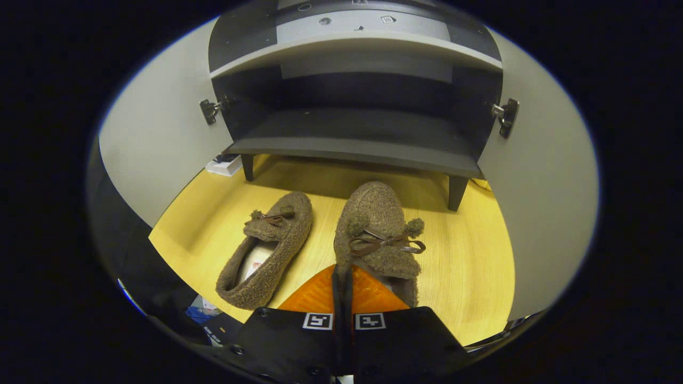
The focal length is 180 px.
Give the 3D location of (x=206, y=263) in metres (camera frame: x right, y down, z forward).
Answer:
(-0.249, 0.141, 0.214)

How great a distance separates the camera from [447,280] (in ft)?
0.607

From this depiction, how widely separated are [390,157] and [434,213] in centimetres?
15.4

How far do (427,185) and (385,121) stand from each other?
0.171 m

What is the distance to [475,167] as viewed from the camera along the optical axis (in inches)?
7.18

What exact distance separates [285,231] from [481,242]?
321 mm

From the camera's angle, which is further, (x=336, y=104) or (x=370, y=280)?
(x=336, y=104)

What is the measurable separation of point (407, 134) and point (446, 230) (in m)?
0.195

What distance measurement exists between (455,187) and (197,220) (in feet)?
1.802

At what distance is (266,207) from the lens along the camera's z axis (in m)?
0.311

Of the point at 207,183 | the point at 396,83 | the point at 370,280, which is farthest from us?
the point at 207,183

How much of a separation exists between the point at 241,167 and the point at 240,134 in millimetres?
159

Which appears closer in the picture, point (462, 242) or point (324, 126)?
point (462, 242)

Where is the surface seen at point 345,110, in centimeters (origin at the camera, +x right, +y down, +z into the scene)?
(0.7, -22.6, 35.1)

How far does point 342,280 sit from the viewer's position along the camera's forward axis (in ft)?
0.380

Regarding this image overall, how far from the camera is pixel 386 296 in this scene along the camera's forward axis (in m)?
0.089

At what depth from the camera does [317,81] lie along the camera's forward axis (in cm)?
37.0

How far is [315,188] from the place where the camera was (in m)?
0.339

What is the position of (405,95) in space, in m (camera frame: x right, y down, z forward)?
(0.158, -0.285, 0.337)

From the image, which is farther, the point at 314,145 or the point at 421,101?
the point at 421,101

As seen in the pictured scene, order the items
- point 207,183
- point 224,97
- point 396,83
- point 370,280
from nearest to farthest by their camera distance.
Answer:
point 370,280, point 224,97, point 396,83, point 207,183

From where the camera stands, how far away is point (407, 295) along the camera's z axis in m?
0.120

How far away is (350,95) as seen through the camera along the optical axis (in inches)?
14.90
